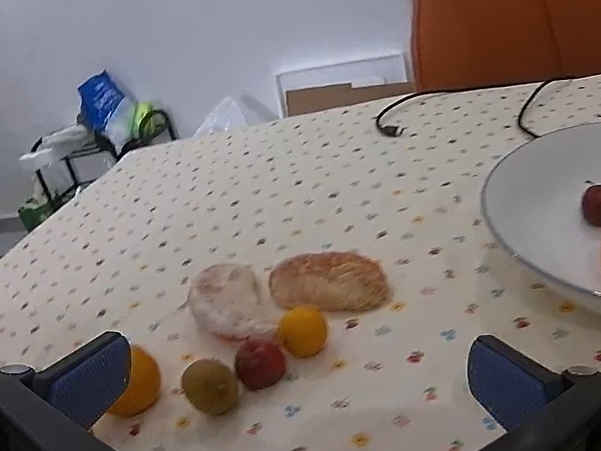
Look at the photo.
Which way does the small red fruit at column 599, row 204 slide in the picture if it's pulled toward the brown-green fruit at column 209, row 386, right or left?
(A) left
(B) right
(A)
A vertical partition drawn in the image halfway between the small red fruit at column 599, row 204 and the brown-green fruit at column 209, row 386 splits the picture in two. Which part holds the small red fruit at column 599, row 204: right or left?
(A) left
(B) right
(B)
